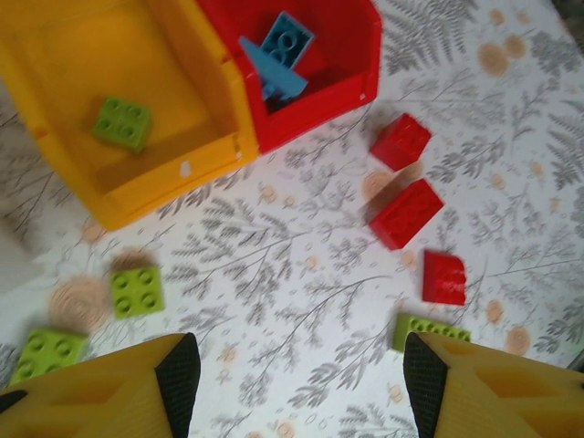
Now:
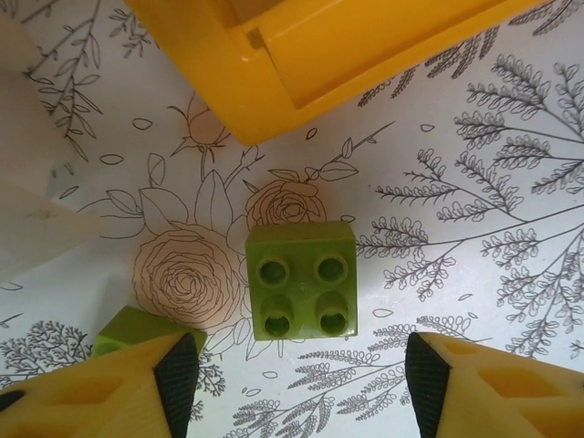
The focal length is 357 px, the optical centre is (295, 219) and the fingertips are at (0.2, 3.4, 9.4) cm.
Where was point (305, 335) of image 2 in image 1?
[137, 312]
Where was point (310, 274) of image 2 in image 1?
[137, 283]
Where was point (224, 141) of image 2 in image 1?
[101, 238]
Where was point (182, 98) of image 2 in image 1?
[82, 221]
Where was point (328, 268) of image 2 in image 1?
[145, 279]
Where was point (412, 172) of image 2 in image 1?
[186, 243]
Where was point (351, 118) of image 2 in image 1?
[157, 223]
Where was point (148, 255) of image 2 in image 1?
[58, 296]
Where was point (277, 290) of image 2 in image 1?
[123, 293]
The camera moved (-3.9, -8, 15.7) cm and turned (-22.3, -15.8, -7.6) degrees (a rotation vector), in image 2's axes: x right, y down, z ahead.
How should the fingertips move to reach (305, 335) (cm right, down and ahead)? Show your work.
In image 1: (137, 312)
Lens distortion: small
Without the rotation = (137, 312) rotated by (22.3, 15.8, 7.6) degrees = (246, 155)
Disparity in y = 155 − 335 = -180 px
Pixels from centre = 155 − 219 = -64 px
Depth = (focal length × move down − pixels from centre × move ahead) / disparity = (357 × (-8) − (-64) × 15.7) / (-180) = (-2856 − (-1004.8)) / (-180) = -1851.2 / (-180) = 10.3 cm
Right of the camera = (x − centre x) × depth / focal length = (305 − 295) × 10.3 / 357 = 0.3 cm
Down from the camera = (y − centre y) × depth / focal length = (335 − 219) × 10.3 / 357 = 3.3 cm
Offset = (right, down, depth) − fingertips = (0.3, 3.3, 10.3) − (0.2, 3.4, 9.4) = (0.1, -0.1, 0.9) cm
Would the fingertips close on that exact spot? maybe
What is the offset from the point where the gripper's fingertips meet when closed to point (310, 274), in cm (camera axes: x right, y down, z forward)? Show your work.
In image 1: (137, 283)
Lens distortion: small
Without the rotation = (137, 283) rotated by (22.3, 15.8, 7.6) degrees = (246, 128)
Disparity in y = 128 − 274 = -146 px
Pixels from centre = 128 − 219 = -91 px
Depth = (focal length × move down − pixels from centre × move ahead) / disparity = (357 × (-8) − (-91) × 15.7) / (-146) = (-2856 − (-1428.7)) / (-146) = -1427.3 / (-146) = 9.8 cm
Right of the camera = (x − centre x) × depth / focal length = (310 − 295) × 9.8 / 357 = 0.4 cm
Down from the camera = (y − centre y) × depth / focal length = (274 − 219) × 9.8 / 357 = 1.5 cm
Offset = (right, down, depth) − fingertips = (0.4, 1.5, 9.8) − (0.2, 3.4, 9.4) = (0.2, -1.9, 0.4) cm
Would the fingertips close on that exact spot? maybe
